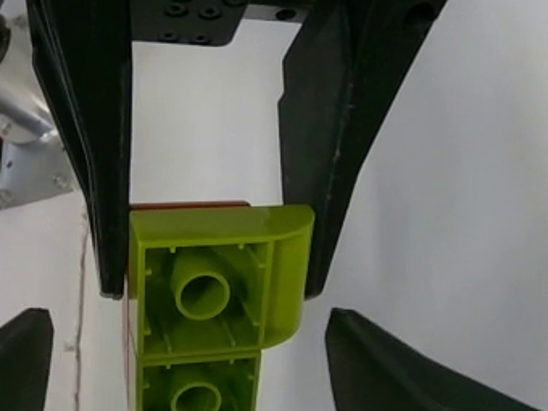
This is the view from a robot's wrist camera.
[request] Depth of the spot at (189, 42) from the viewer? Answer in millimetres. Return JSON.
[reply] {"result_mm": 194}
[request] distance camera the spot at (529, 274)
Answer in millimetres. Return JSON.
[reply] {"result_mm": 354}
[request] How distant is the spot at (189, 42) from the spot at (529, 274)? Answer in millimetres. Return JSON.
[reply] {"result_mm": 244}
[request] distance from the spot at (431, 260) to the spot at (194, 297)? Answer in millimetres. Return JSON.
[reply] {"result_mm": 251}
